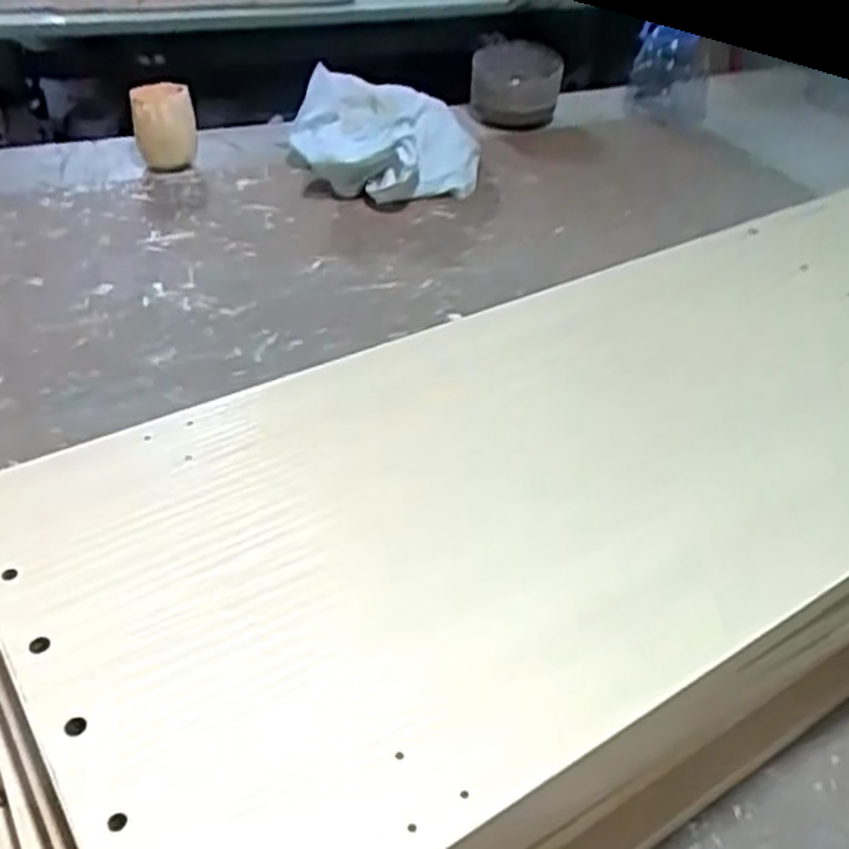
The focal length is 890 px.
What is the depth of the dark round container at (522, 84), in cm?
99.8
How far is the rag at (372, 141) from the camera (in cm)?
87.1
